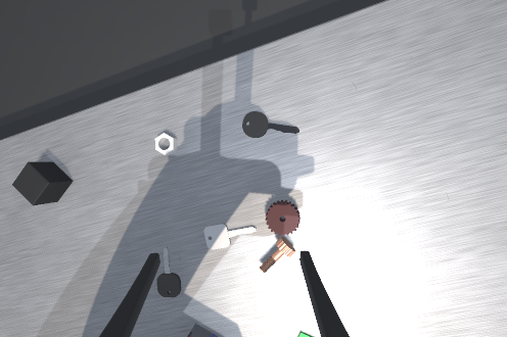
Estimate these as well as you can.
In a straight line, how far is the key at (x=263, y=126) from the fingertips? roughly 0.138 m
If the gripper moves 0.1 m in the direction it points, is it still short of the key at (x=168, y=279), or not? no
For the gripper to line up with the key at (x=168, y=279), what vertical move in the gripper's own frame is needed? down by 0.098 m
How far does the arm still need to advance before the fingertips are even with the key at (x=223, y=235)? roughly 0.091 m
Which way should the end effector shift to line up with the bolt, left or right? right
